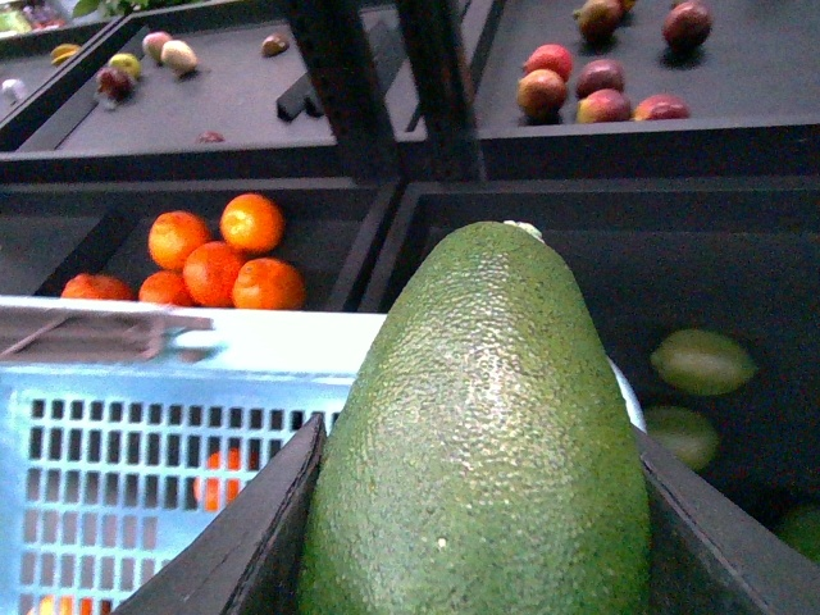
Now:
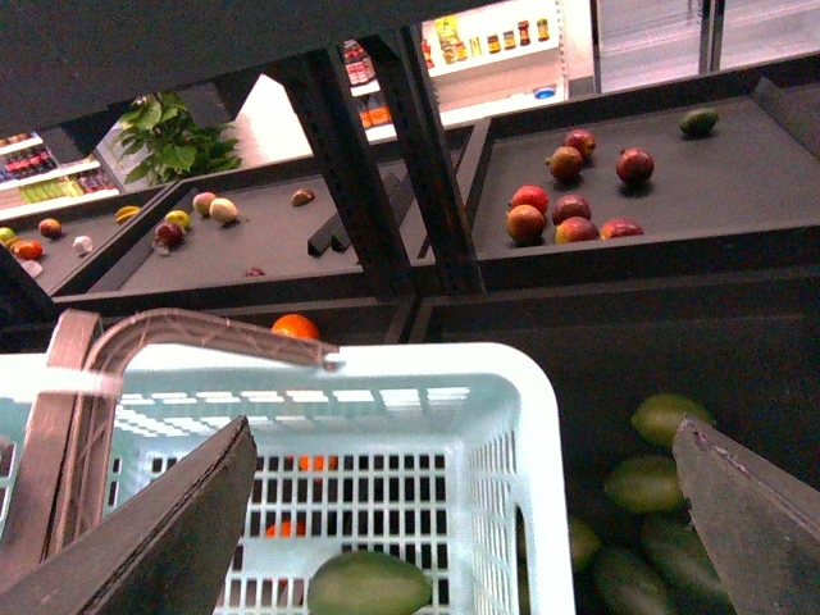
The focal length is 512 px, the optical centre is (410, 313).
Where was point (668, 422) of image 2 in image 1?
[700, 367]
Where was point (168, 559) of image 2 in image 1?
on the gripper
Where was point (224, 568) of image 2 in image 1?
on the gripper
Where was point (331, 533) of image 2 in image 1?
hidden
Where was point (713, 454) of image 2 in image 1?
on the gripper
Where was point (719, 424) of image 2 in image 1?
[758, 369]
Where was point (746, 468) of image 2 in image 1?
on the gripper
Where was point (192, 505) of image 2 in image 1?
on the gripper
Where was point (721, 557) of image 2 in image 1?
on the gripper
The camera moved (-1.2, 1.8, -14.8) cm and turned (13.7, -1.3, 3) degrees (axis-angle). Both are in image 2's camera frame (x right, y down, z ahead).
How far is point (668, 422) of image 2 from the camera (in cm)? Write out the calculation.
In image 1: (700, 367)
Lens distortion: small
With the camera's turn undone = (700, 367) rotated by (-13.7, 1.3, -3) degrees = (737, 481)
Shift in x = 737 - 668 = 69 px
Pixels from centre = 737 - 410 = 327 px
Depth = (focal length · move right - pixels from centre · move ahead) / shift = (512 · (-1.2) - 327 · (-14.8)) / 69 = (-614.4 - (-4839.6)) / 69 = 4225.2 / 69 = 61.2 cm
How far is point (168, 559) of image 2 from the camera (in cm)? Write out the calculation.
In image 1: it moves with the camera, so can't triangulate
Depth by eye ≈ 7.2 cm
